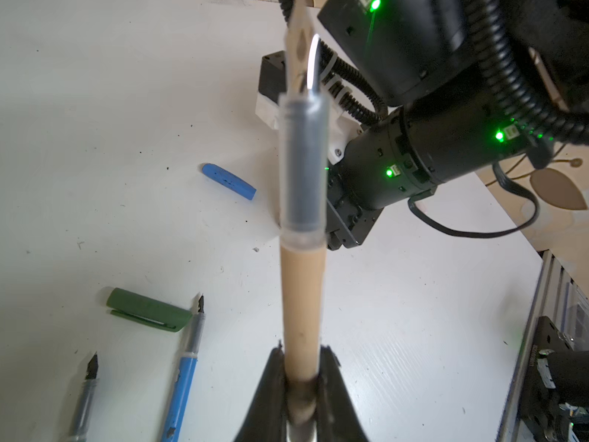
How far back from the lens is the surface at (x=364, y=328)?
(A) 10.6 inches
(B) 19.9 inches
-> A
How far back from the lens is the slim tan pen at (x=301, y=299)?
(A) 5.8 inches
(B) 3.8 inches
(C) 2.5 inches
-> C
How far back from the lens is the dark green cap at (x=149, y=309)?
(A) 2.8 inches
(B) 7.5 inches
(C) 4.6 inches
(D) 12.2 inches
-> B
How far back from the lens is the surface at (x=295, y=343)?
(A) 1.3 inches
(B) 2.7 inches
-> B
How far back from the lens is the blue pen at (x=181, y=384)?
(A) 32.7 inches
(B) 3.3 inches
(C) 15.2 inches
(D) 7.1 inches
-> D
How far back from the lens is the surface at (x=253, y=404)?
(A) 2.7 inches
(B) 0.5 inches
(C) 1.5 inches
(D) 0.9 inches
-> A
